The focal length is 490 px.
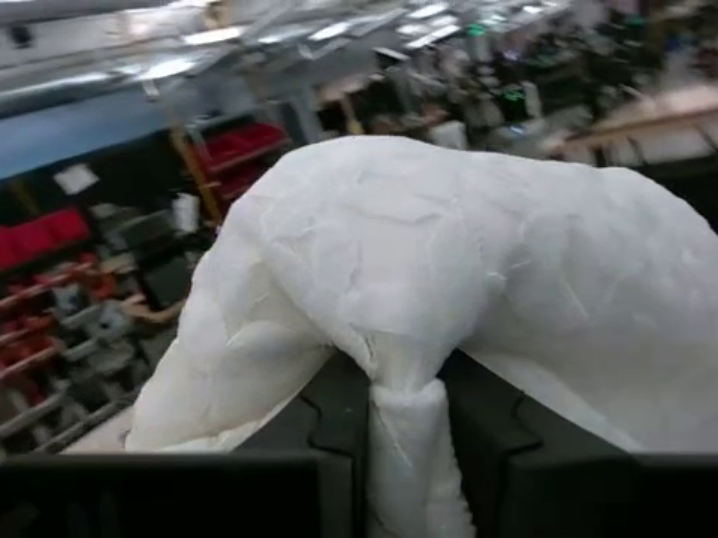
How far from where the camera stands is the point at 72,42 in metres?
4.309

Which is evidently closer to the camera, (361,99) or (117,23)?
(117,23)

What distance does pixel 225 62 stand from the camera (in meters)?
5.305

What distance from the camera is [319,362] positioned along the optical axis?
0.095 metres

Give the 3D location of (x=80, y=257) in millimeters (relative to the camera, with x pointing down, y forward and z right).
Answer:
(-49, 2066, -1225)

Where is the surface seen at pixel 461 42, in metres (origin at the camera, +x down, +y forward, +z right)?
(-2.628, 5.627, 1.182)

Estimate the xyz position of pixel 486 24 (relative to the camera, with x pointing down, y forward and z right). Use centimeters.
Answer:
(-277.3, 550.5, 144.4)

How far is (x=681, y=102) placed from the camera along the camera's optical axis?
202.9 cm

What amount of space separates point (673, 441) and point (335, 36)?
6.079m

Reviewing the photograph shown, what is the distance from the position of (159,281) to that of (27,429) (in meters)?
0.807

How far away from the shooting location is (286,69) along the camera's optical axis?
5.538 meters

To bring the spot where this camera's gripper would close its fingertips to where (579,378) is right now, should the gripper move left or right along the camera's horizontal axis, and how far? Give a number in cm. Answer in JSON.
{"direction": "right", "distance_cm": 4.1}

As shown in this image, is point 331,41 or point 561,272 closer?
point 561,272

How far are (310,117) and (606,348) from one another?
591.6 centimetres

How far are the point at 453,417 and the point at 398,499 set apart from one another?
16 mm

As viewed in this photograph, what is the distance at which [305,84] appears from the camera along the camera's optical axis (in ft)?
18.422

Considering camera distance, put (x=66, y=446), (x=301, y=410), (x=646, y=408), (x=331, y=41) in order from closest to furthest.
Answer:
(x=301, y=410) → (x=646, y=408) → (x=66, y=446) → (x=331, y=41)

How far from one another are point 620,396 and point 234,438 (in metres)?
0.086

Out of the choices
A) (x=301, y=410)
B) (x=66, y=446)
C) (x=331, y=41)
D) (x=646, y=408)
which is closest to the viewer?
(x=301, y=410)

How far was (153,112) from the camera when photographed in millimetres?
5013

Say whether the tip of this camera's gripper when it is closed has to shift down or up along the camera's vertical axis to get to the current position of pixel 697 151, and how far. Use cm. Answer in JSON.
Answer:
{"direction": "up", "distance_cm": 47.7}

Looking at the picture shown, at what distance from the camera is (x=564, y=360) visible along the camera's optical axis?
0.104 meters

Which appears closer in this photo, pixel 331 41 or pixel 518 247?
pixel 518 247

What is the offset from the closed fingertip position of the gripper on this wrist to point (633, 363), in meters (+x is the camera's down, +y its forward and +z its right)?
(0.002, 0.000, 0.055)

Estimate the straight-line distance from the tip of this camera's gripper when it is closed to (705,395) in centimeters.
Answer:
7.8

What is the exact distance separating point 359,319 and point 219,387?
3.6 cm

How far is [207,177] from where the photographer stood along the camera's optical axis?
4618 millimetres
